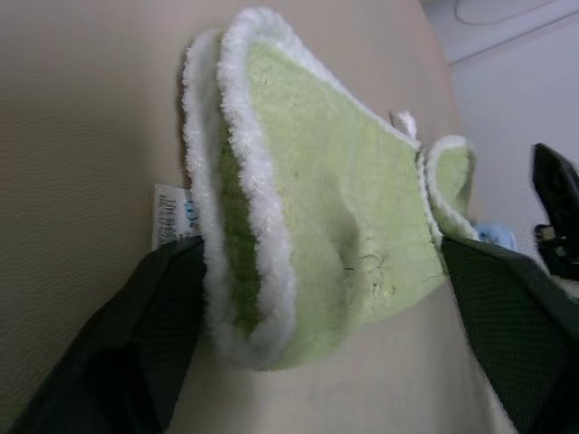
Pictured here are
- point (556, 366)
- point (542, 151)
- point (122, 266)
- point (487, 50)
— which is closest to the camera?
point (556, 366)

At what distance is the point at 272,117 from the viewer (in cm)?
9.8

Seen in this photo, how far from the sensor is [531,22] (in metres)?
0.852

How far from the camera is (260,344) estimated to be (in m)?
0.076

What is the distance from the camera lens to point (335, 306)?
0.329 feet

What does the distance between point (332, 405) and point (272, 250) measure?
94mm

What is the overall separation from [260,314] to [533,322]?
2.05 inches

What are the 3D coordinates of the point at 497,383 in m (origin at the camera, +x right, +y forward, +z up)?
(0.044, 0.075, -0.035)

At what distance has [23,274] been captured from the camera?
6.6cm

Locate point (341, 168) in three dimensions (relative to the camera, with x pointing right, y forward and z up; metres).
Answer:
(0.020, 0.140, 0.020)

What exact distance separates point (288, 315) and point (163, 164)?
5.4 centimetres

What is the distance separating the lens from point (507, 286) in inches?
2.79

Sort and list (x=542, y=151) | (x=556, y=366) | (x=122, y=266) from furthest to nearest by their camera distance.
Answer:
(x=542, y=151) → (x=122, y=266) → (x=556, y=366)

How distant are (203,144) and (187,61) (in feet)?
0.099

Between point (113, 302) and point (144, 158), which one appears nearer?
point (113, 302)

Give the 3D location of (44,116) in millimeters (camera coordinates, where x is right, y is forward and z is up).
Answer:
(-52, 75, 22)

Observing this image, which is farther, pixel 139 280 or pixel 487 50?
pixel 487 50

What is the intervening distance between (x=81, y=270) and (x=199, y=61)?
63mm

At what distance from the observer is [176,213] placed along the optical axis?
9.5 cm

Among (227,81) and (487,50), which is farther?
(487,50)

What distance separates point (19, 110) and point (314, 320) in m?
0.078

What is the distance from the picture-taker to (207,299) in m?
0.086

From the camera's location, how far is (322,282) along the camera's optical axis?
9.7 centimetres
